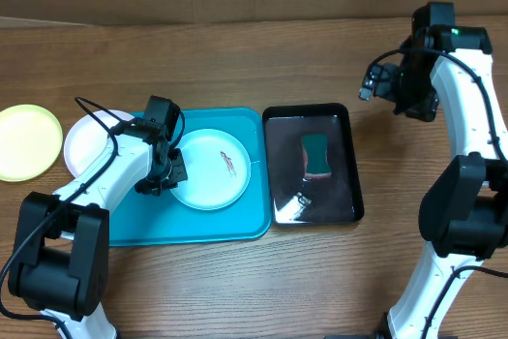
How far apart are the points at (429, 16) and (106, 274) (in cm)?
61.0
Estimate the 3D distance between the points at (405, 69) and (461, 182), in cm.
30.7
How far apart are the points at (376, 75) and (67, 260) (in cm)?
62.7
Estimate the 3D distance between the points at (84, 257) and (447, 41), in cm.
54.3
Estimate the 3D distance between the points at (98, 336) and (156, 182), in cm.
28.4
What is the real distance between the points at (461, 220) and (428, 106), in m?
0.328
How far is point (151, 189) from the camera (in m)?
0.821
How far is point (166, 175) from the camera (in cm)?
79.8
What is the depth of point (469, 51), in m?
0.587
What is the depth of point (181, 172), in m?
0.825
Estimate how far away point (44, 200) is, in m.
0.478
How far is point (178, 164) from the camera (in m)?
0.830
